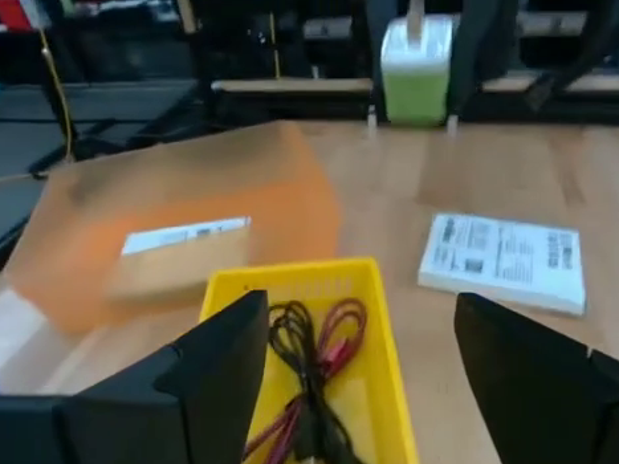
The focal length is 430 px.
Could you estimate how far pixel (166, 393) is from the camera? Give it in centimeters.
Estimated at 5.8 cm.
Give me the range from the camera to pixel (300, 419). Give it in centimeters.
It's roughly 23.9 cm from the lens.
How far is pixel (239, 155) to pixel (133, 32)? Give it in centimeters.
approx 194.5 cm
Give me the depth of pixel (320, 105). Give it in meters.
It's about 0.643 m away.
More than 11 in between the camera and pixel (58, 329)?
yes
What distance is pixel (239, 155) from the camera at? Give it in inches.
The camera is 19.0 in from pixel (239, 155).
